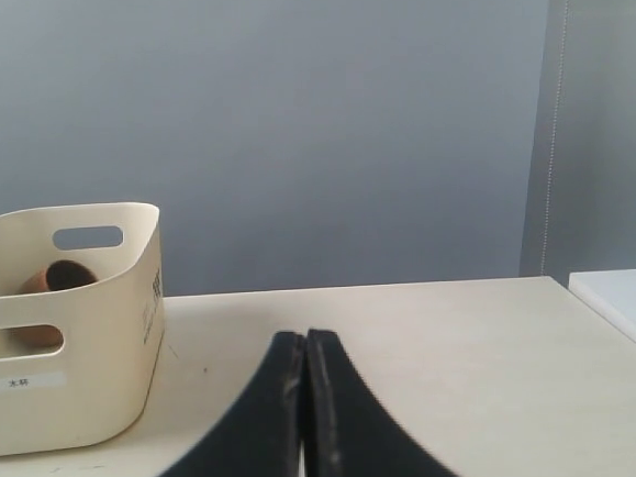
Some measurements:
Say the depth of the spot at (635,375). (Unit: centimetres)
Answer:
The depth is 52.1 cm.
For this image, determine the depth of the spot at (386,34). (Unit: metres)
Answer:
It's roughly 0.887 m from the lens.
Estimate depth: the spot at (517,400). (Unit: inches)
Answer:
19.3 in or so.
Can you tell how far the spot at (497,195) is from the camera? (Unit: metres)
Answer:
Roughly 0.987 m from the viewpoint.
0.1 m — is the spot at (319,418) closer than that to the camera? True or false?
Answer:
true
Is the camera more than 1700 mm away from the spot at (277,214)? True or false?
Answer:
false
